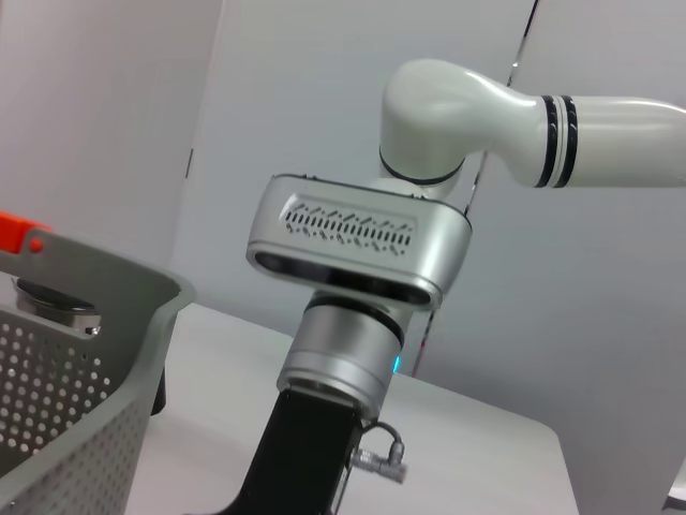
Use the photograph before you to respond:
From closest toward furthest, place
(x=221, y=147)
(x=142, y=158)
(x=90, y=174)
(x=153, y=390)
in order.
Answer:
(x=153, y=390) < (x=90, y=174) < (x=142, y=158) < (x=221, y=147)

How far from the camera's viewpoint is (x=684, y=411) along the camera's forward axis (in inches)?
35.55

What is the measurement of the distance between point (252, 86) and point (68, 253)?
0.532 meters

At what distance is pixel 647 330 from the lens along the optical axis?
0.890 meters

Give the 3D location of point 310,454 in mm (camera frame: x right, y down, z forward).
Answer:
(-14, 101, 344)

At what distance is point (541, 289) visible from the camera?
0.901 meters

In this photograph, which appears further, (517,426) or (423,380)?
(423,380)

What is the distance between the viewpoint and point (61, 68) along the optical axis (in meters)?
0.615

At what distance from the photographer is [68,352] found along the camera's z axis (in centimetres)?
44.4

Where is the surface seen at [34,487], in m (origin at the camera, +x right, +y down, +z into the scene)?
(-0.123, 0.093, 0.270)

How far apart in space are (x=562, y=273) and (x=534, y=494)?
0.329m

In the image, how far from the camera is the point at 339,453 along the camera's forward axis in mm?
343

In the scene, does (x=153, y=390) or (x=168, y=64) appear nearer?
(x=153, y=390)

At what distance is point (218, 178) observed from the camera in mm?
938

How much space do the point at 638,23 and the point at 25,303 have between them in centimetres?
76.7

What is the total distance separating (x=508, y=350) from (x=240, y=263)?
1.324 ft

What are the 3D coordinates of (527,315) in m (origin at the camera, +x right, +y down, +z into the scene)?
(0.266, 0.075, 0.910)

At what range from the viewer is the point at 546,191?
0.876 m

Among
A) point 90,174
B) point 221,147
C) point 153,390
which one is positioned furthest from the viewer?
point 221,147

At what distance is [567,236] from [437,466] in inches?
15.04

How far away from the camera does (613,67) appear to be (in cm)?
83.5

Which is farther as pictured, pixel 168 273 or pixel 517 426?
pixel 517 426

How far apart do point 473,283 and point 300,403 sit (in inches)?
23.44
